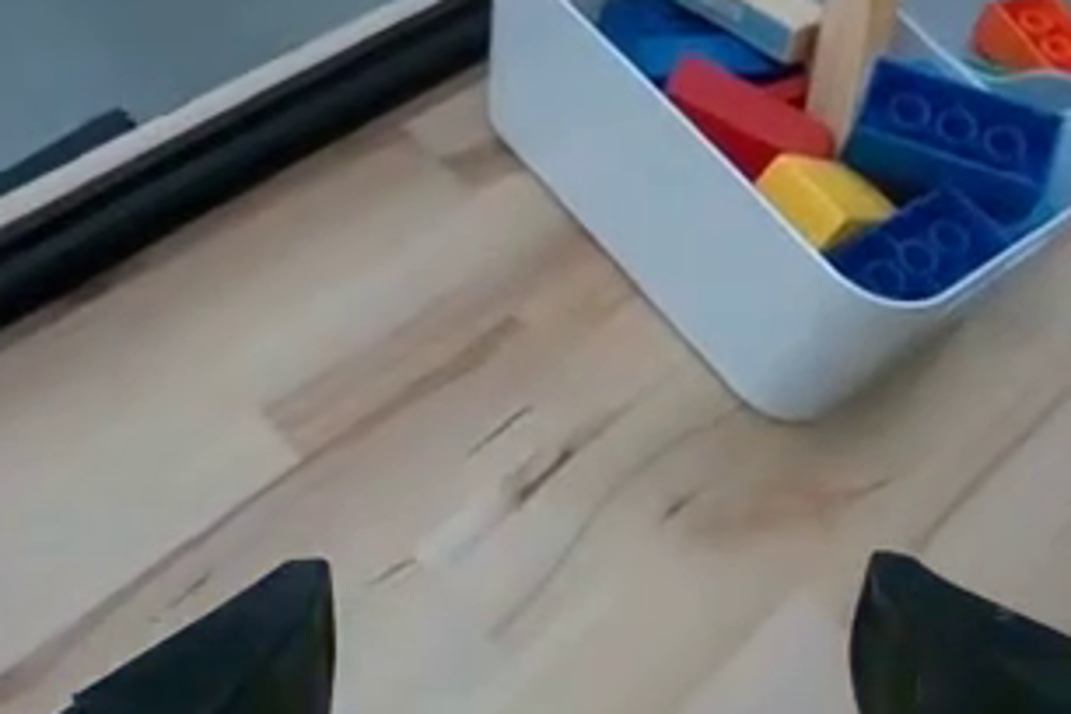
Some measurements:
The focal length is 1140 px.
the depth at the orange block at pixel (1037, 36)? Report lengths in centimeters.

46.9

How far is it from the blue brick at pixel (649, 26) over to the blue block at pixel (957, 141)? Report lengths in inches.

4.9

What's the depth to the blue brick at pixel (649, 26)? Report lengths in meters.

0.430

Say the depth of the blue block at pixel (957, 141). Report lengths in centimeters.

36.8

